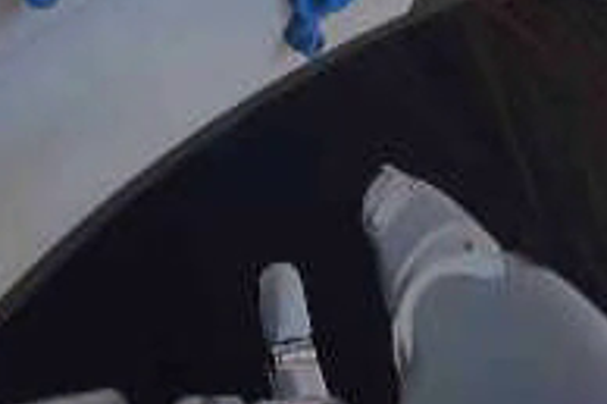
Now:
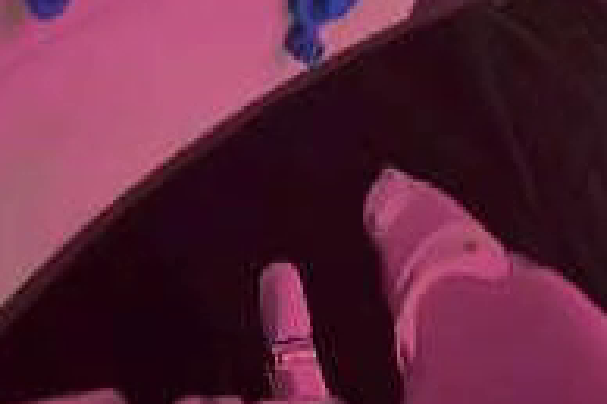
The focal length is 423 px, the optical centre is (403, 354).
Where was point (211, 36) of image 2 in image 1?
[210, 28]
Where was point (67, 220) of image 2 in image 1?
[63, 215]
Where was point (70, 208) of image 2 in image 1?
[66, 203]
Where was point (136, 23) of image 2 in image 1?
[133, 14]
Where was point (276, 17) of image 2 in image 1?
[276, 9]
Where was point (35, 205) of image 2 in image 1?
[31, 199]
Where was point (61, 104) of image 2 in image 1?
[57, 97]
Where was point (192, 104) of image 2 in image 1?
[190, 98]
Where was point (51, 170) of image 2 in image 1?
[47, 164]
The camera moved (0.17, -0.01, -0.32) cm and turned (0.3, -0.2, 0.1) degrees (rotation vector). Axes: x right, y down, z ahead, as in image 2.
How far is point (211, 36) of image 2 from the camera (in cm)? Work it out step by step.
Match in image 1: (210, 28)
Lens distortion: too large to triangulate
Depth: about 17.7 cm
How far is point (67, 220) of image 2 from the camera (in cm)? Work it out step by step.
Match in image 1: (63, 215)
Lens distortion: too large to triangulate
Depth: about 17.5 cm
